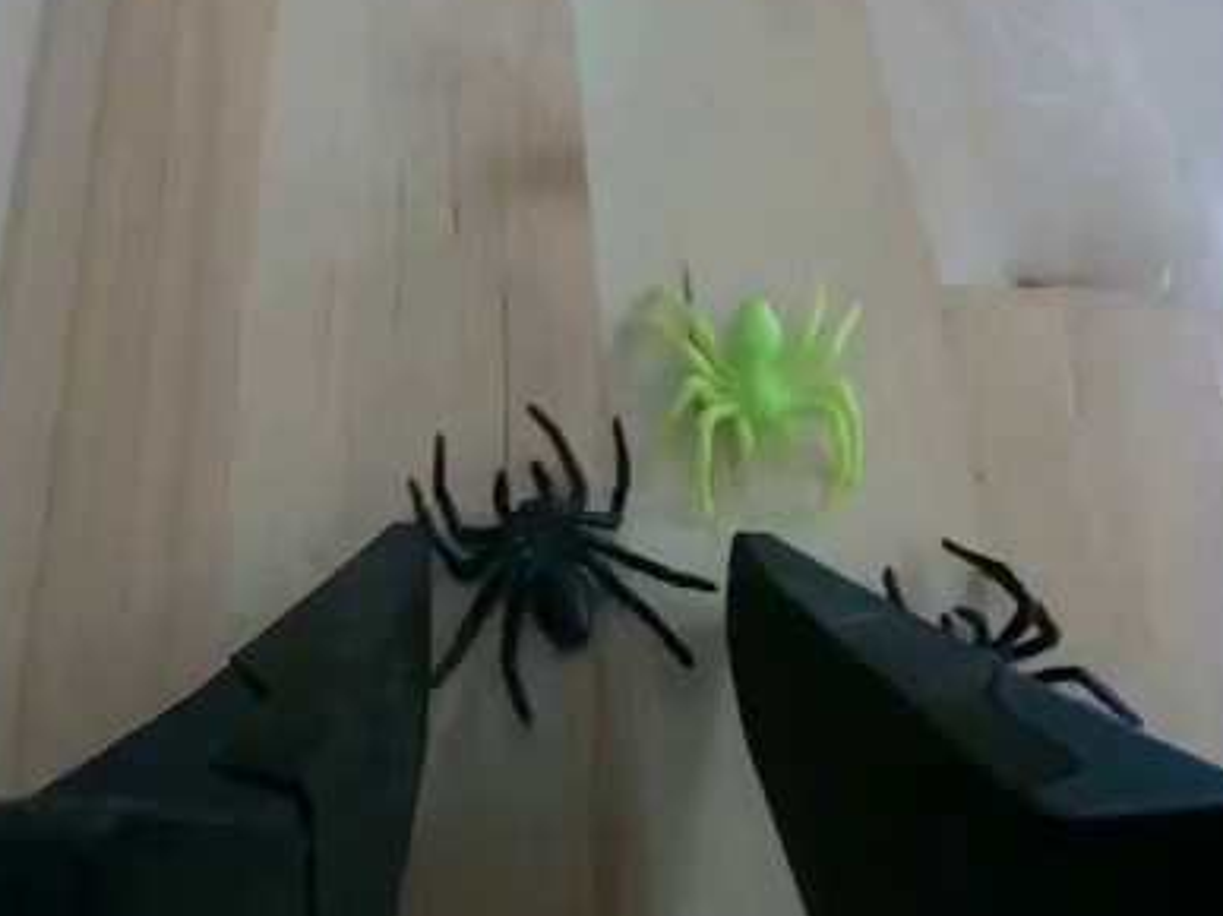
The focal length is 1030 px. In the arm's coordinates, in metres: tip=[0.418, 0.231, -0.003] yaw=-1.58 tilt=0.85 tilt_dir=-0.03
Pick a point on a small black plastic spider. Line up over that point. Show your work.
Small black plastic spider: at (545, 557)
Going straight down, the gripper lands at: (603, 596)
Error right in the image ≈ -0.006 m
Error up in the image ≈ 0.005 m
Image right, in the arm's axes = (cos(yaw), sin(yaw)) = (cos(-1.58), sin(-1.58)) = (-0.009, -1.000)
Image up, in the arm's axes = (-sin(yaw), cos(yaw)) = (1.000, -0.009)
Move = error right × image right + error up × image up = -0.006 × (-0.009, -1.000) + 0.005 × (1.000, -0.009) = (0.005, 0.006) m
New position = tip + move = (0.418, 0.231) + (0.005, 0.006) = (0.423, 0.237) m
Distance to move = √(0.005² + 0.006²) = 0.008 m
Lined up before the move (within 0.02 m)? 0.008 < 0.02, so yes
